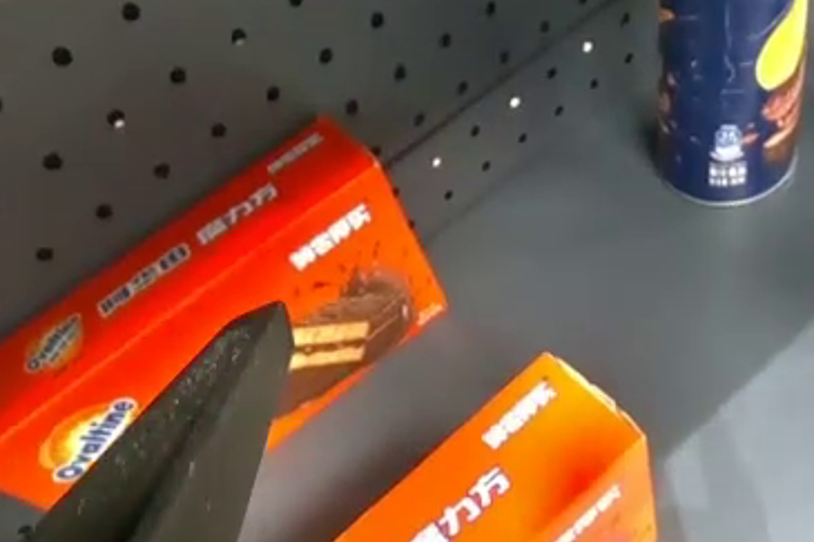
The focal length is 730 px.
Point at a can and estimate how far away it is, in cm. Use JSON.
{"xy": [732, 3], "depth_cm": 24.9}
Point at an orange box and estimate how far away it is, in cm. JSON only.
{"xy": [297, 237], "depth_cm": 25.8}
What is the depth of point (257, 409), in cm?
10.8
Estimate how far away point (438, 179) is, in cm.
34.3
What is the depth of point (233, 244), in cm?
25.2
